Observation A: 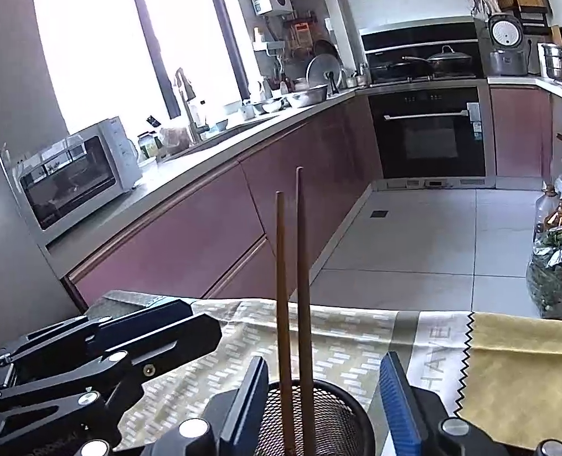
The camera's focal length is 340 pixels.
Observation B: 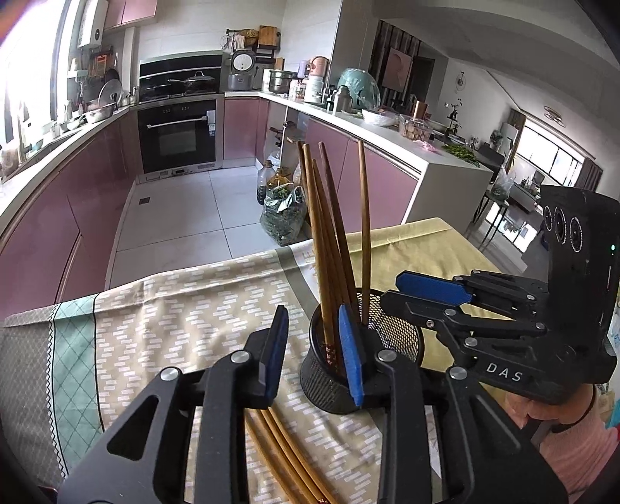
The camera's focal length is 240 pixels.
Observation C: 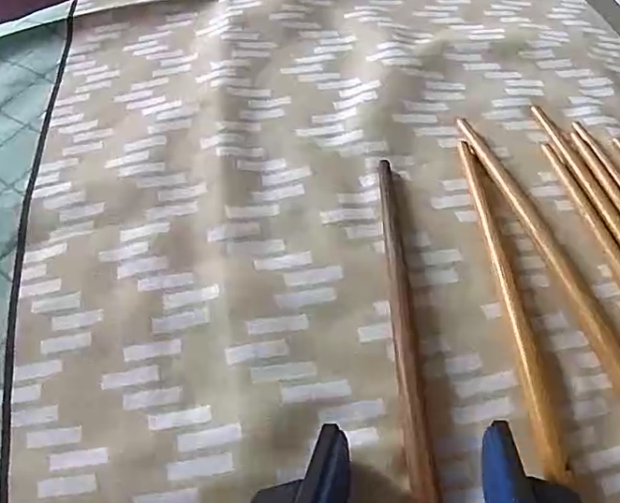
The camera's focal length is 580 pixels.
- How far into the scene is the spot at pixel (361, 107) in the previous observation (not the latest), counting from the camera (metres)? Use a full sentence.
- The spot at pixel (361, 107) in the previous observation (not the latest) lies at roughly 1.43m from the camera.
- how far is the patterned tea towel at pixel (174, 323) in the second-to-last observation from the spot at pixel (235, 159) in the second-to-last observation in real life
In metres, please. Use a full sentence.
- As the crow flies, the spot at pixel (235, 159) in the second-to-last observation to the patterned tea towel at pixel (174, 323) in the second-to-last observation is 2.31m.
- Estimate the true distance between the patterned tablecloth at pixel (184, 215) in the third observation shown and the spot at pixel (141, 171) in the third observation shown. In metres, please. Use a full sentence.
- The patterned tablecloth at pixel (184, 215) in the third observation shown and the spot at pixel (141, 171) in the third observation shown sit about 0.03m from each other.
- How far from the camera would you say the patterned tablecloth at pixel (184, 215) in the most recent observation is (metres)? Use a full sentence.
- The range from the camera to the patterned tablecloth at pixel (184, 215) in the most recent observation is 0.18m.
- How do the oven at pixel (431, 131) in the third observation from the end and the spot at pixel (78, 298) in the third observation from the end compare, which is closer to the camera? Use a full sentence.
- Of the two, the oven at pixel (431, 131) in the third observation from the end and the spot at pixel (78, 298) in the third observation from the end, the one nearest the camera is the spot at pixel (78, 298) in the third observation from the end.
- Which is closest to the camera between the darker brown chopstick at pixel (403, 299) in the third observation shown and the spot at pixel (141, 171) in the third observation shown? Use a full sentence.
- The darker brown chopstick at pixel (403, 299) in the third observation shown and the spot at pixel (141, 171) in the third observation shown differ in depth, and the closer of them is the darker brown chopstick at pixel (403, 299) in the third observation shown.
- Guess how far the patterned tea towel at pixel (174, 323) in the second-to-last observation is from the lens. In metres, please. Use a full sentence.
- The range from the camera to the patterned tea towel at pixel (174, 323) in the second-to-last observation is 0.23m.
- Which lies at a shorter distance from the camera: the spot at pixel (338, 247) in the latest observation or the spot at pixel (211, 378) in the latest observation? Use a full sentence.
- From the camera's viewpoint, the closer of the spot at pixel (338, 247) in the latest observation and the spot at pixel (211, 378) in the latest observation is the spot at pixel (211, 378) in the latest observation.
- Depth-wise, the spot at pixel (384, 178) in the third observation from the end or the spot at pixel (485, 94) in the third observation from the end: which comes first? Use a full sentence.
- Between the spot at pixel (485, 94) in the third observation from the end and the spot at pixel (384, 178) in the third observation from the end, the nearer to the camera turns out to be the spot at pixel (485, 94) in the third observation from the end.
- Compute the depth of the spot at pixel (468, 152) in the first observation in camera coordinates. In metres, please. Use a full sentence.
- From the lens, the spot at pixel (468, 152) in the first observation is about 2.02m away.
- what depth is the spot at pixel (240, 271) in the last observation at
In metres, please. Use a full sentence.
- The distance between the lens and the spot at pixel (240, 271) in the last observation is 0.16m.
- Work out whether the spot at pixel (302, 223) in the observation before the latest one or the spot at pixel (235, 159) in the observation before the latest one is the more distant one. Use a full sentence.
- Of the spot at pixel (302, 223) in the observation before the latest one and the spot at pixel (235, 159) in the observation before the latest one, the more distant from the viewpoint is the spot at pixel (235, 159) in the observation before the latest one.
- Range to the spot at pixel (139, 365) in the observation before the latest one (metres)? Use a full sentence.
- Seen from the camera, the spot at pixel (139, 365) in the observation before the latest one lies at a depth of 0.18m.
